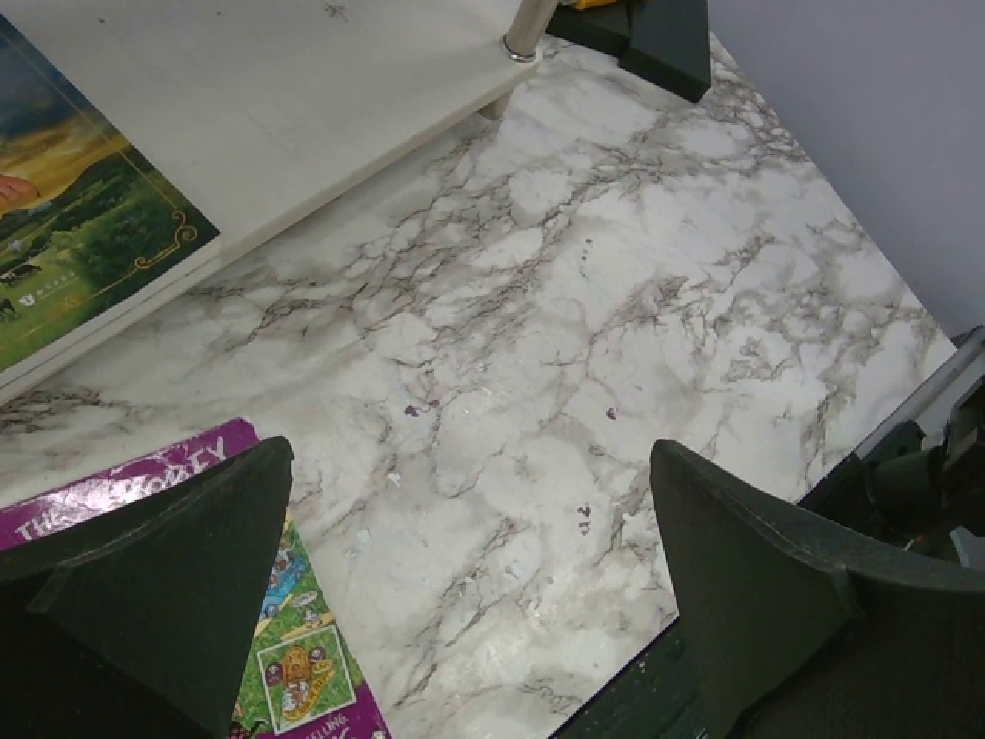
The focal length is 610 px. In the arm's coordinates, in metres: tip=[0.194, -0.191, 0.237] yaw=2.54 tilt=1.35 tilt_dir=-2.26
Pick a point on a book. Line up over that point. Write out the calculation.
Book: at (103, 239)
Spot straight below the gripper: (342, 576)
Error right in the image: about -0.136 m
Error up in the image: about 0.131 m
Image right, in the arm's axes = (cos(yaw), sin(yaw)) = (cos(2.54), sin(2.54)) = (-0.824, 0.566)
Image up, in the arm's axes = (-sin(yaw), cos(yaw)) = (-0.566, -0.824)
Move = error right * image right + error up * image up = -0.136 * (-0.824, 0.566) + 0.131 * (-0.566, -0.824) = (0.038, -0.185) m
Target = tip + move = (0.194, -0.191) + (0.038, -0.185) = (0.232, -0.376) m
Distance to move = sqrt(0.038^2 + (-0.185)^2) = 0.189 m
Already lined up (within 0.02 m)? 0.189 >= 0.02, so no
